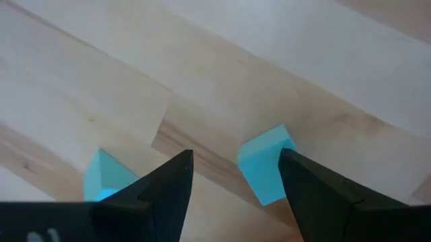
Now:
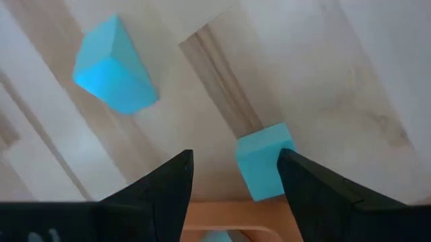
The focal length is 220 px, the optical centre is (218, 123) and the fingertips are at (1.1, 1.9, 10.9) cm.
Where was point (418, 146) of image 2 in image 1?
[403, 125]
